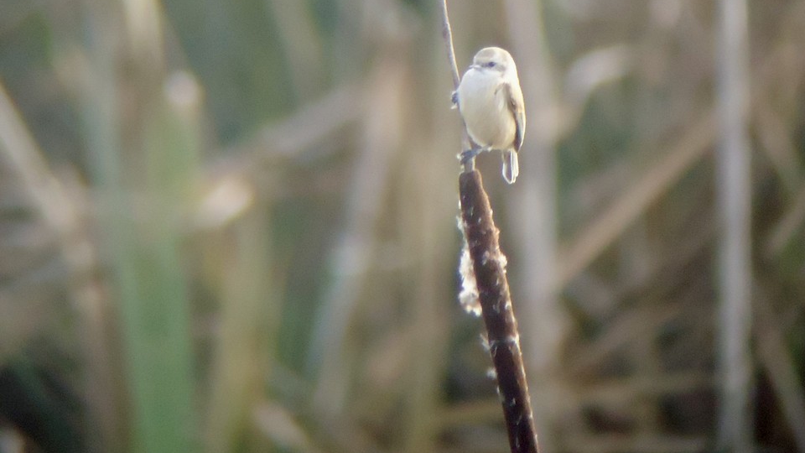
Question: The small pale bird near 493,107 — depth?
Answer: Approximately 98.7 cm.

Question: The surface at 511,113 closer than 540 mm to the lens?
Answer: no

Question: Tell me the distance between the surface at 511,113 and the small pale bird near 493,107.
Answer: Roughly 2.7 cm in a straight line.

